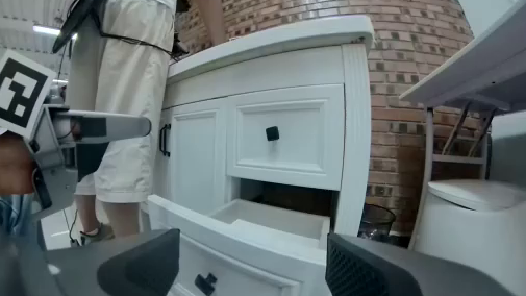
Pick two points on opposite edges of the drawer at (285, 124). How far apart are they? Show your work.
Physical span ≈ 21.5 cm
Edges: (285, 89), (285, 182)
Apparent span = 182 − 89 = 93 px
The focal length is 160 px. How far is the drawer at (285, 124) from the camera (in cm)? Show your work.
Distance = focal length × physical span / apparent span = 160 × 21.5 / 93 = 37.0 cm
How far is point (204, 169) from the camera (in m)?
0.48
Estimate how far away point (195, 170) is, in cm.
49.8
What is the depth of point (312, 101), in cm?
31.3
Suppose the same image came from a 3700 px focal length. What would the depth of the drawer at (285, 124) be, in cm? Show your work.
Distance = focal length × physical span / apparent span = 3700 × 21.5 / 93 = 855.4 cm
